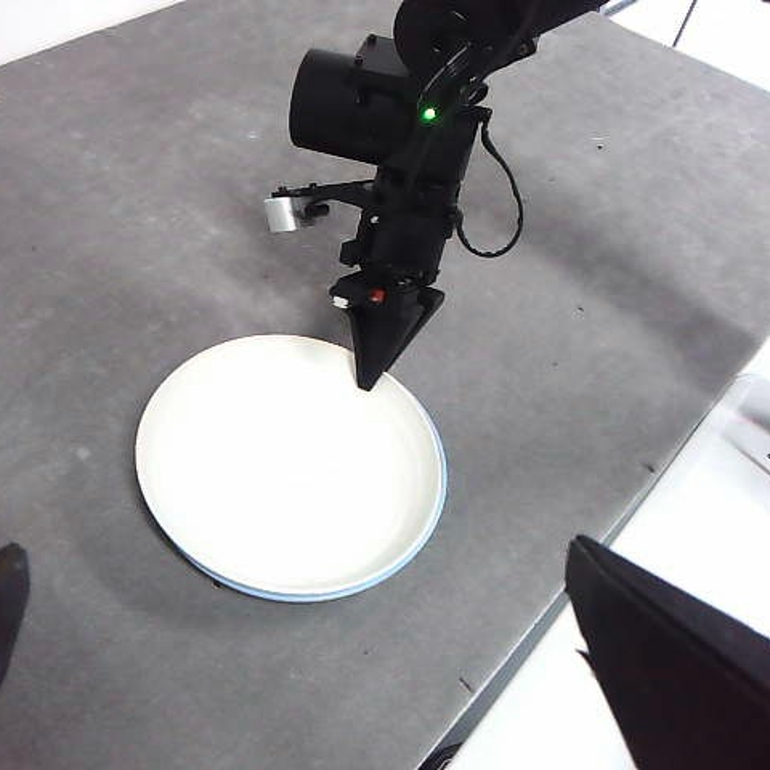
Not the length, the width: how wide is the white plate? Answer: My estimate is 0.209 m.
